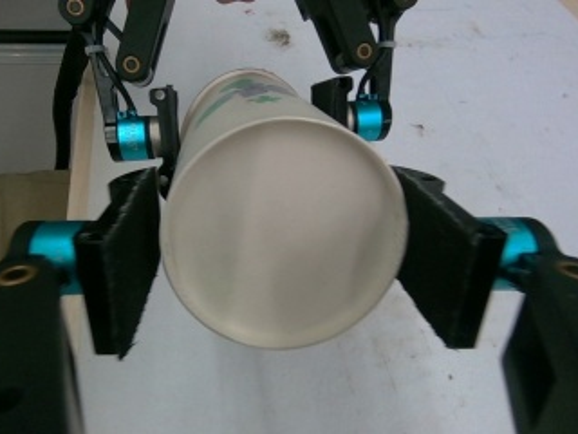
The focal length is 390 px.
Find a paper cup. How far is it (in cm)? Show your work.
Position in the image: (284, 225)
Edge pixels: (198, 319), (340, 128)
Size in the image = √((340 - 198)² + (319 - 128)²) = 238 px
Real size ≈ 5.4 cm
Distance from the camera = focal length × real size / size in the image = 390 × 5.4 / 238 = 8.8 cm
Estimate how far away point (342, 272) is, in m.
0.092
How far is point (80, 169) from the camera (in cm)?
27.8
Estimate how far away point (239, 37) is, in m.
0.374
